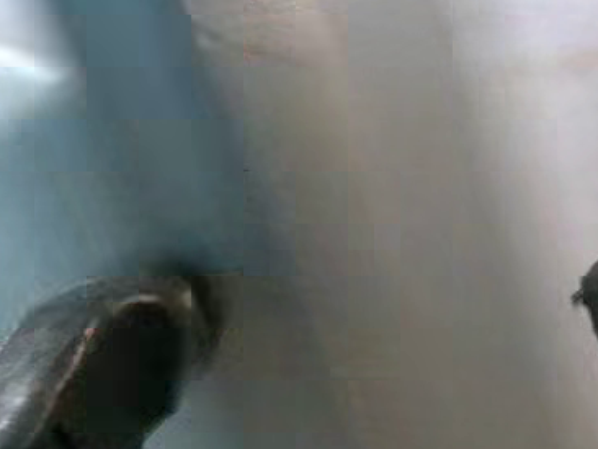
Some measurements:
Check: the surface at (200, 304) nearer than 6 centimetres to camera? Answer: no
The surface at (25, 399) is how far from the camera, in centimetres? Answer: about 6.3 centimetres
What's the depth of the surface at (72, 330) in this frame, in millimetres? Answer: about 70 millimetres
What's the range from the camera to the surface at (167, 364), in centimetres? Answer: about 8.5 centimetres
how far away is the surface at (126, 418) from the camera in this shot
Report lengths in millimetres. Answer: about 79 millimetres
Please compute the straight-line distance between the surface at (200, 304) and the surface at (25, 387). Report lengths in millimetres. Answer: about 44 millimetres
